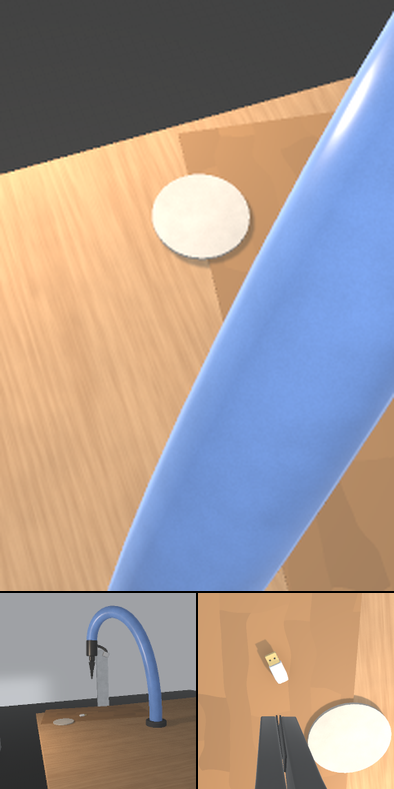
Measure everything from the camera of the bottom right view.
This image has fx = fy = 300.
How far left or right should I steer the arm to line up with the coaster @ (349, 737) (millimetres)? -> Approximately 102 millimetres to the right.
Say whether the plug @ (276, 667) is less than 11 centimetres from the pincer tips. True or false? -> False.
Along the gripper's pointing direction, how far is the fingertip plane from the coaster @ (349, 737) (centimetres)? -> Estimated 19.5 centimetres.
